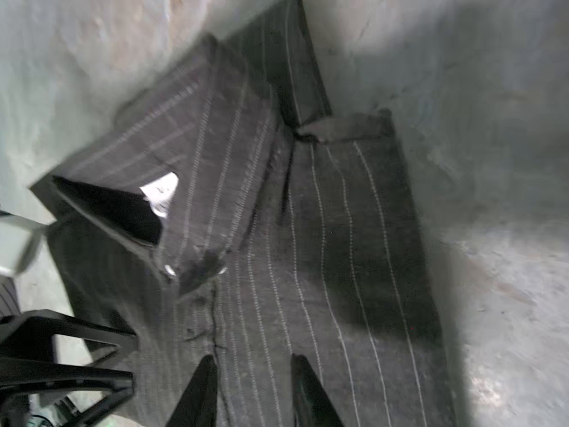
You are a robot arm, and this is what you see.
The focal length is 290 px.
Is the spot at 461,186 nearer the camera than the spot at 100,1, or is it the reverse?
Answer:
spot at 461,186
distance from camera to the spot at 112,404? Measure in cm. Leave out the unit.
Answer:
17.5
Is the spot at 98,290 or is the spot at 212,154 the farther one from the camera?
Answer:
spot at 98,290
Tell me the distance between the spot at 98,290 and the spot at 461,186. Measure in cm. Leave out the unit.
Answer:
25.6
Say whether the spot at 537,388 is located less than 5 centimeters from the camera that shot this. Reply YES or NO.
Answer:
NO
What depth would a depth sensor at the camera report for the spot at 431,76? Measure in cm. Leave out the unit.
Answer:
11.6
